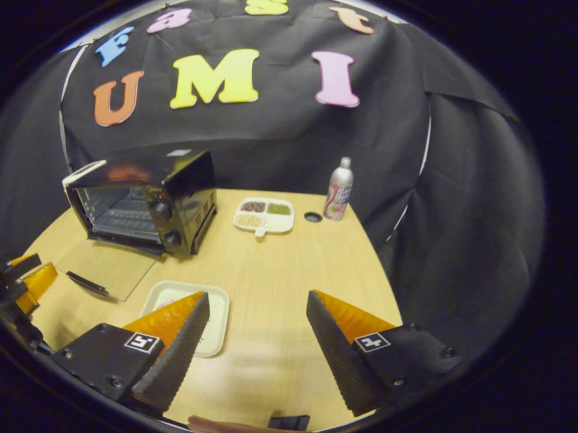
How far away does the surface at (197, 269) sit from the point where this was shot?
About 343 millimetres

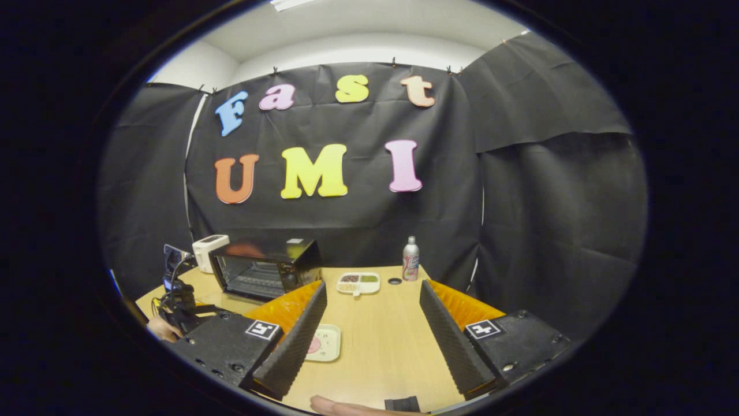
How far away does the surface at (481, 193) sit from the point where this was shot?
About 879 millimetres

